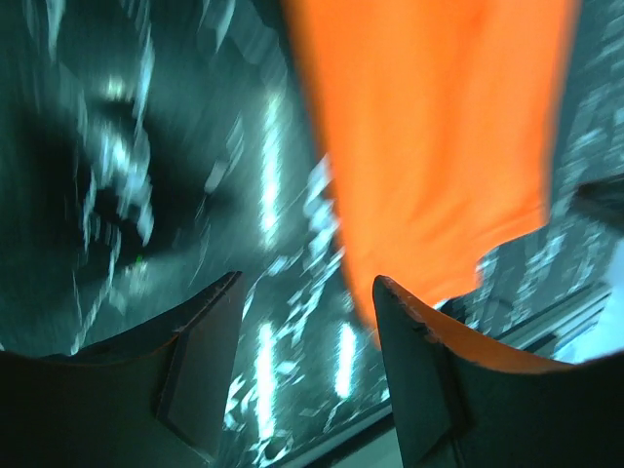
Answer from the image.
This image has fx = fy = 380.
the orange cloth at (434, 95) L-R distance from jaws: Right 7 cm.
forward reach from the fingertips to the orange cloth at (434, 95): 11 cm.
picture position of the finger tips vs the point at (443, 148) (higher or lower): Lower.
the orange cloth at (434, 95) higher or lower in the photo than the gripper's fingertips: Higher.
